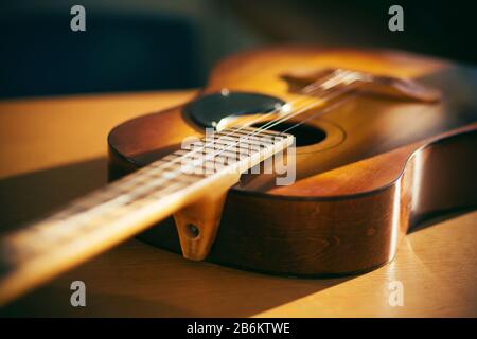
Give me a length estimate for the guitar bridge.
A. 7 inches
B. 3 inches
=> A.
